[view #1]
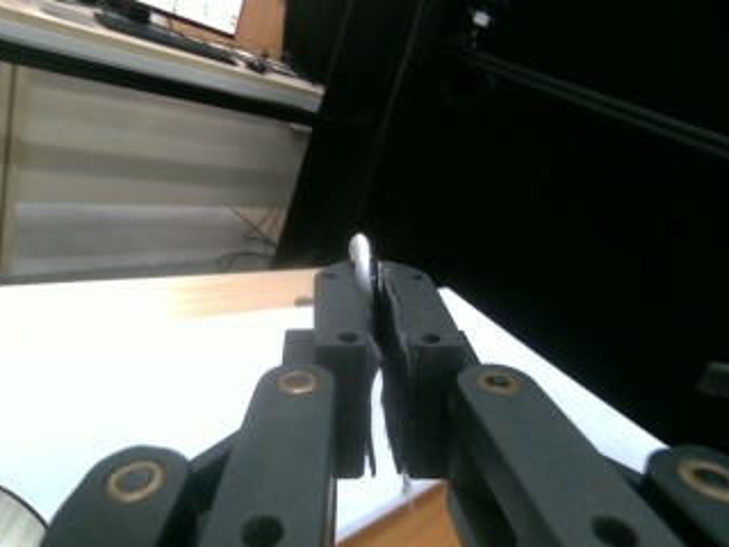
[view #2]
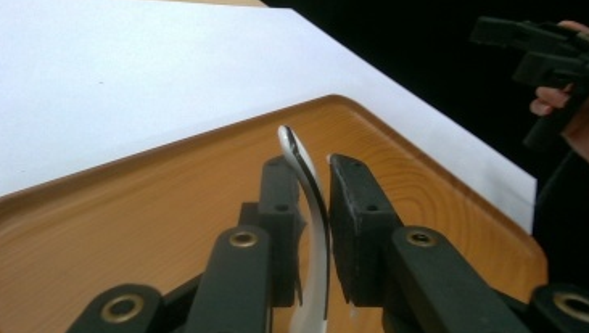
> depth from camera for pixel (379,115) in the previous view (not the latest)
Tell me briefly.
The depth is 4.9 ft.
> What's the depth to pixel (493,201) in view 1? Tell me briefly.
Approximately 4.7 ft.
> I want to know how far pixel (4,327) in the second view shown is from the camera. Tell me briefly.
Maybe 0.4 ft.
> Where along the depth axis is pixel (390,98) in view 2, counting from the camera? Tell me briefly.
1.7 ft.
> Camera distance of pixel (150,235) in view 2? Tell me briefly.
0.6 ft from the camera.
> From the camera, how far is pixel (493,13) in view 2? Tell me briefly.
Maybe 3.4 ft.
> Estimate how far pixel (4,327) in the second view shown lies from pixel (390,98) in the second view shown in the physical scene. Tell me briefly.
They're about 1.6 ft apart.
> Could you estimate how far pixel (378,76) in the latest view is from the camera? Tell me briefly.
Pixel (378,76) in the latest view sits about 1.9 ft away.
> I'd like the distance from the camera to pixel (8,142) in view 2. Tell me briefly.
0.6 ft.
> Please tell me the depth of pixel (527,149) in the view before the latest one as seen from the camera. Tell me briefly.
Around 4.5 ft.
